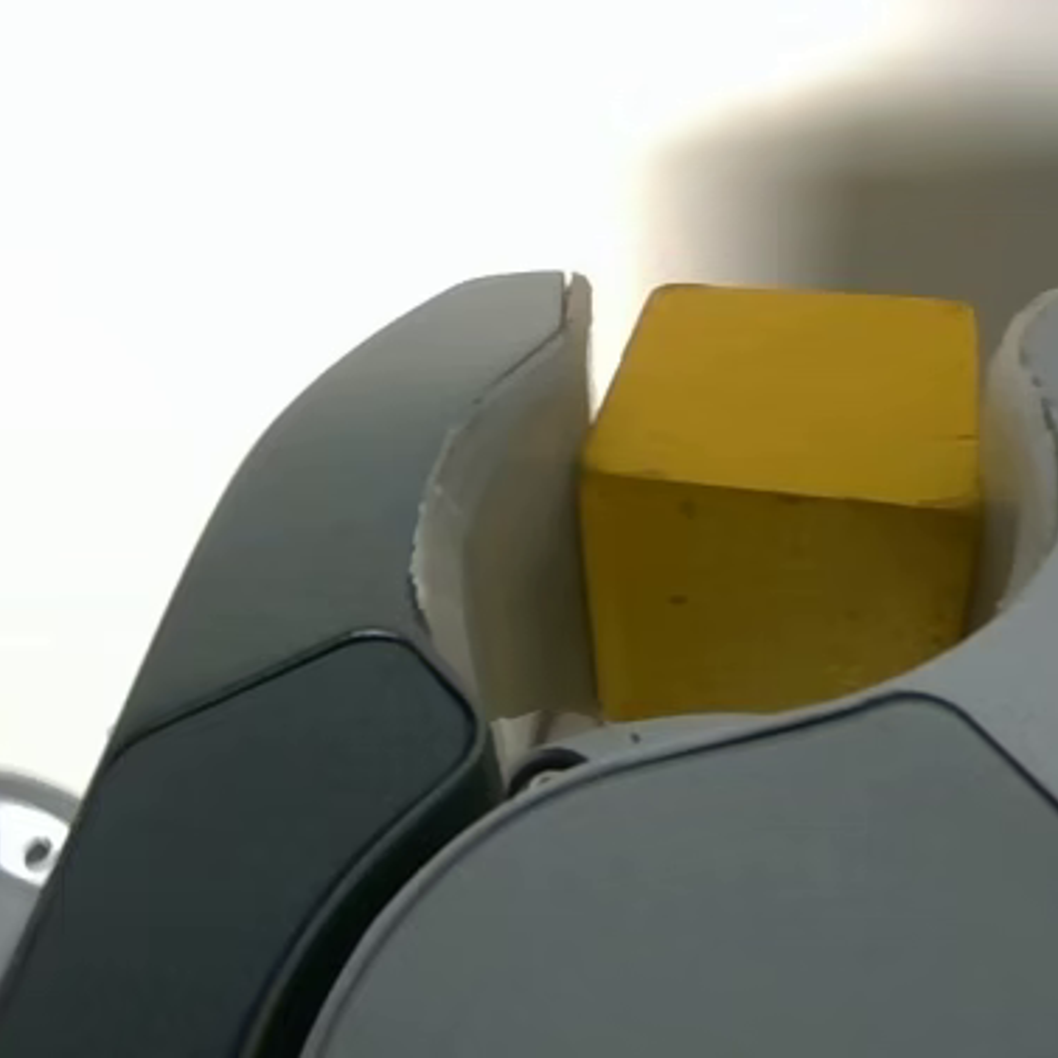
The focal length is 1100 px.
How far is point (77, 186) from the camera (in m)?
0.251
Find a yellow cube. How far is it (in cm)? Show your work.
Position in the image: (719, 565)
Edge pixels: (582, 502), (978, 502)
Apparent span = 978 - 582 = 396 px
Physical span: about 3.7 cm
Depth = focal length * physical span / apparent span = 1100 * 3.7 / 396 = 10.3 cm
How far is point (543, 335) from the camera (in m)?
0.102
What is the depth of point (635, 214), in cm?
22.4
